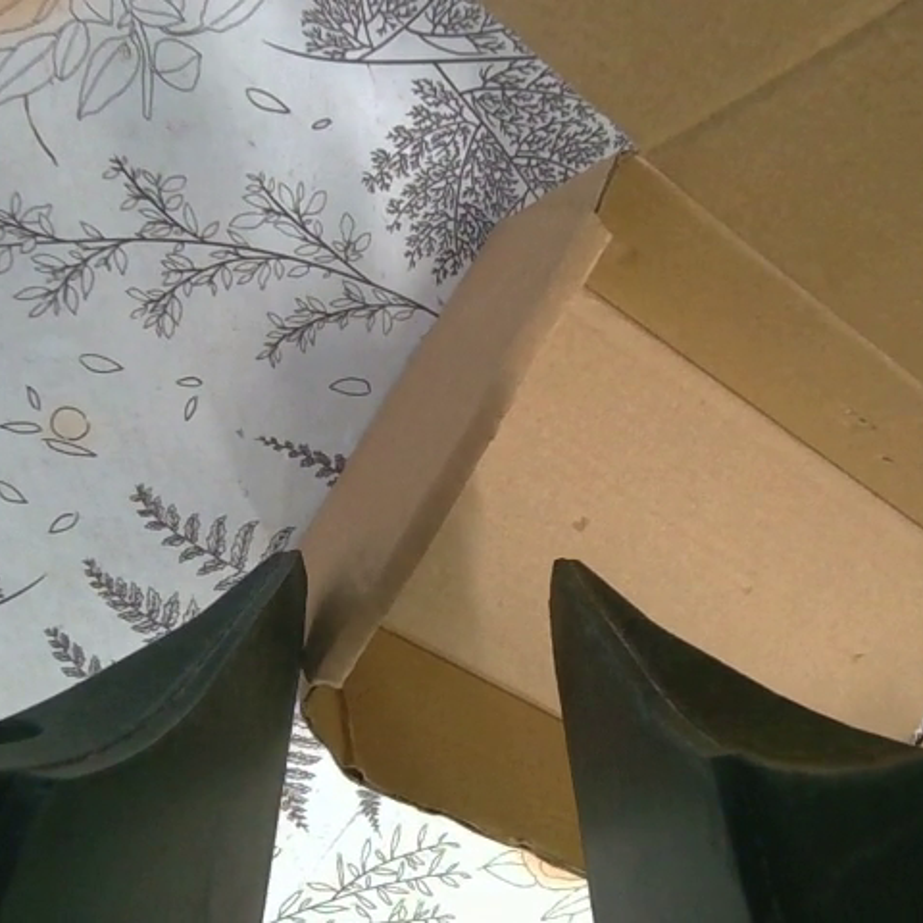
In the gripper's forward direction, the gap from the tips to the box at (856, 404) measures 36 millimeters.
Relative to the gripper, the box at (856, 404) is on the right.
